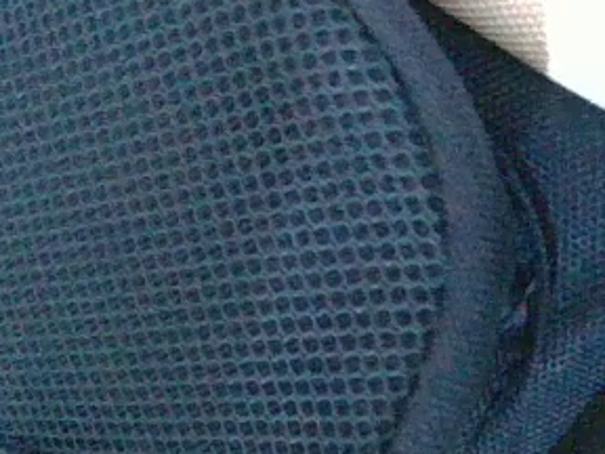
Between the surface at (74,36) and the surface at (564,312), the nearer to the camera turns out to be the surface at (564,312).
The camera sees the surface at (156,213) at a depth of 0.097 meters.
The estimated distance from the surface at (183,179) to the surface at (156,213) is 0.005 meters.
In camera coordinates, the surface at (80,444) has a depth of 0.105 meters.
